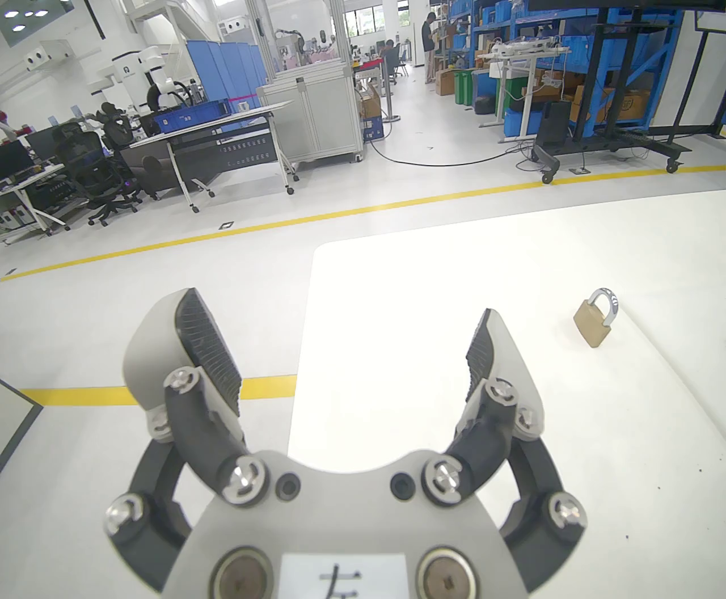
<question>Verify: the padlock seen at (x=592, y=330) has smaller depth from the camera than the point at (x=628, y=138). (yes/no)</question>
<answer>yes</answer>
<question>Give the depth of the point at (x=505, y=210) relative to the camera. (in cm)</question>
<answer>It's about 181.8 cm away.</answer>
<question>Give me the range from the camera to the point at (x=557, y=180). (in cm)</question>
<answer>Around 195.2 cm.</answer>
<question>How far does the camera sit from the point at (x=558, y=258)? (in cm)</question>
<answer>The camera is 39.4 cm from the point at (x=558, y=258).</answer>
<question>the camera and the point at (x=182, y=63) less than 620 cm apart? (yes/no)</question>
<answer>yes</answer>
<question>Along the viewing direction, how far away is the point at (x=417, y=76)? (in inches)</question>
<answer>The point at (x=417, y=76) sits about 235.2 in away.</answer>
